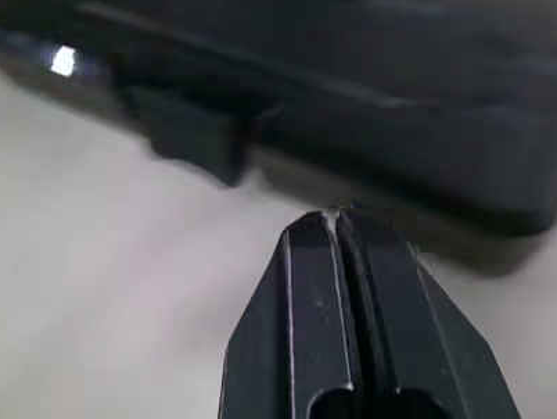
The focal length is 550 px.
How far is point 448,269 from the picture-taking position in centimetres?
14.2

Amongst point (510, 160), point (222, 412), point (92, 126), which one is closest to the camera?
point (222, 412)

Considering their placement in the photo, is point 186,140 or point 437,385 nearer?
point 437,385

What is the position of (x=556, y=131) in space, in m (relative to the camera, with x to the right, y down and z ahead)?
(0.066, -0.019, 0.130)

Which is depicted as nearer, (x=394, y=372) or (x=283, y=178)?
(x=394, y=372)

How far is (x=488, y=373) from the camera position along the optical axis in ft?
0.206

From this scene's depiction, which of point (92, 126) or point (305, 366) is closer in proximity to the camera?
point (305, 366)

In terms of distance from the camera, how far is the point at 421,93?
0.139 meters

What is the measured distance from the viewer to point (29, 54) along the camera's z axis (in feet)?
0.580

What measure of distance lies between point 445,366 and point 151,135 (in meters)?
0.128

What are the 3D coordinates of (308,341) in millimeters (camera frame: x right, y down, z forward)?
(3, 15, 63)

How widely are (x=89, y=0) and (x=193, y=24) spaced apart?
0.140 ft

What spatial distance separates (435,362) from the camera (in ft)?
0.203

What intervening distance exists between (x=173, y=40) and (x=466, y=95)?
3.34 inches

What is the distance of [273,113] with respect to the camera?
5.67 inches

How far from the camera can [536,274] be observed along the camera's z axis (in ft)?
0.449

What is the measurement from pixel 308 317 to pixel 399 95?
0.089m

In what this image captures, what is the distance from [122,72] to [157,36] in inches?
0.61

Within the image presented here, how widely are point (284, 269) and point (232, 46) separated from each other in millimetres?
100

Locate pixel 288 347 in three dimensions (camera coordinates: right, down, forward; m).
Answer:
(0.001, 0.016, 0.063)

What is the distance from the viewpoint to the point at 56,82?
181 mm

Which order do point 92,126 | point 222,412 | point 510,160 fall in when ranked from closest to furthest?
point 222,412 < point 510,160 < point 92,126

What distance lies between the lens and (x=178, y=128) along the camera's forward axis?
6.16 inches
